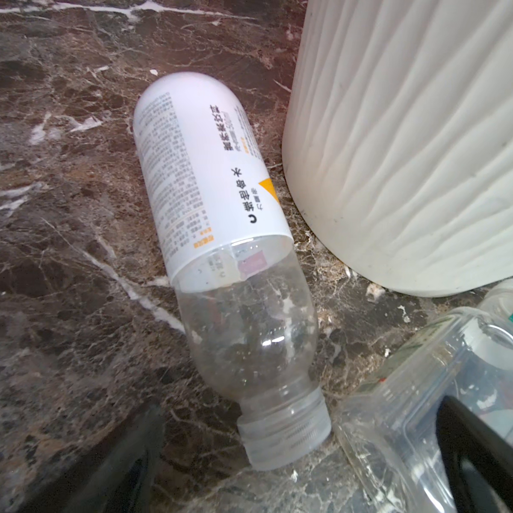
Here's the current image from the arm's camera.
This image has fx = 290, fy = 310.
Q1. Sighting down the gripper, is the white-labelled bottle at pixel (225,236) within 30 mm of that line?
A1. no

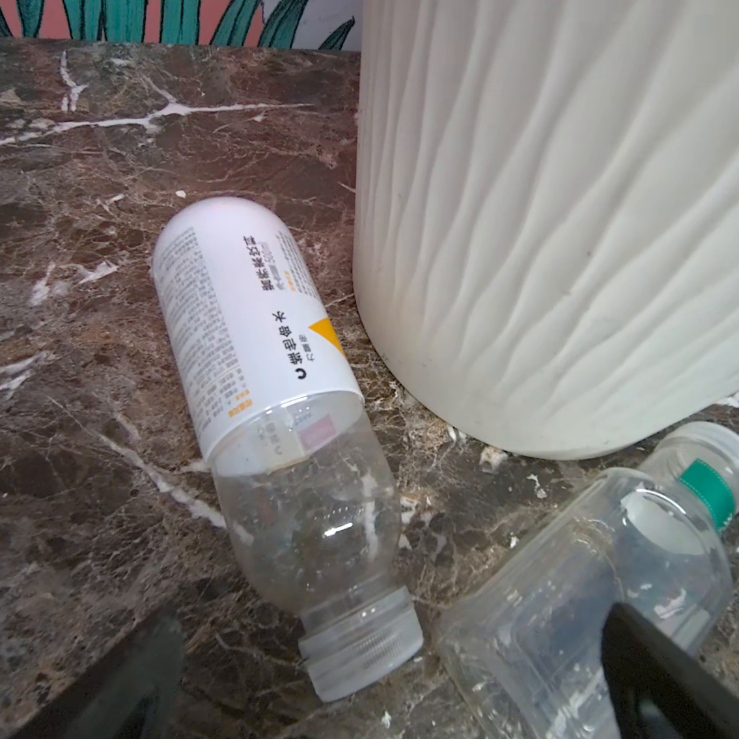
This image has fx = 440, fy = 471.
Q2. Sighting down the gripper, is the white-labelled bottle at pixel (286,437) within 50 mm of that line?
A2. yes

